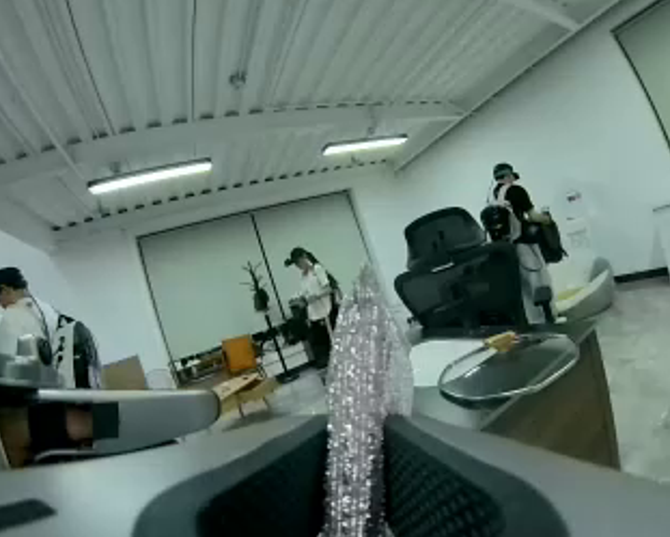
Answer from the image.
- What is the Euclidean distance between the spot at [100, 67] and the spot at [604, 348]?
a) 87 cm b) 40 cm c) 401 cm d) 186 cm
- c
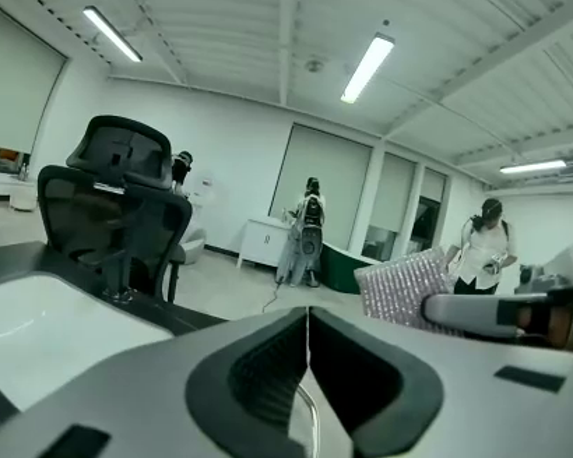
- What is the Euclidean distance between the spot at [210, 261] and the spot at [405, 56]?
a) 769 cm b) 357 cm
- b
